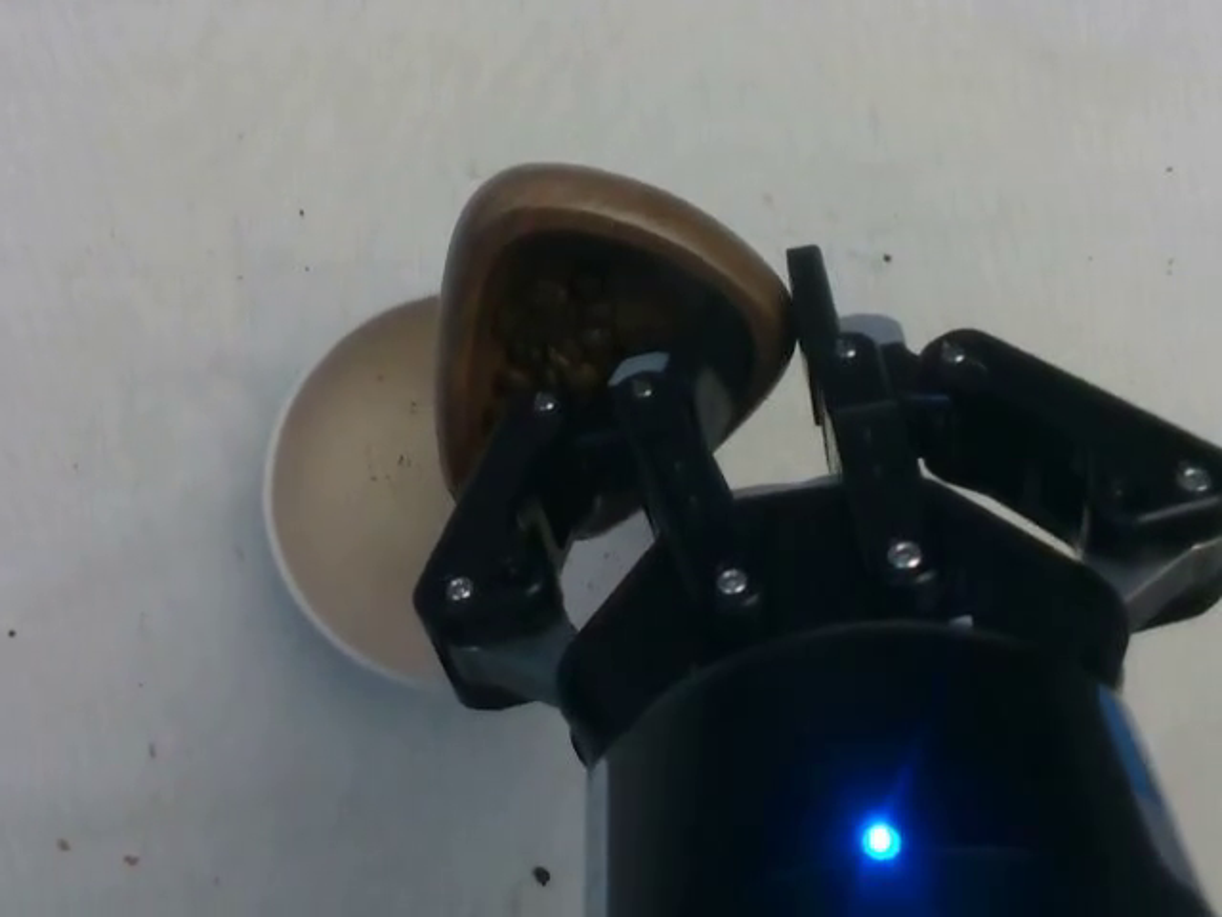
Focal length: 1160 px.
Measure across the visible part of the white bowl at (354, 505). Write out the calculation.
True size ≈ 9.7 cm
Edges: (357, 329), (357, 661)
Apparent size = 661 - 329 = 332 px
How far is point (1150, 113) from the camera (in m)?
0.41
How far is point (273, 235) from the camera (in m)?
0.38
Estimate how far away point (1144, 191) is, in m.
0.41
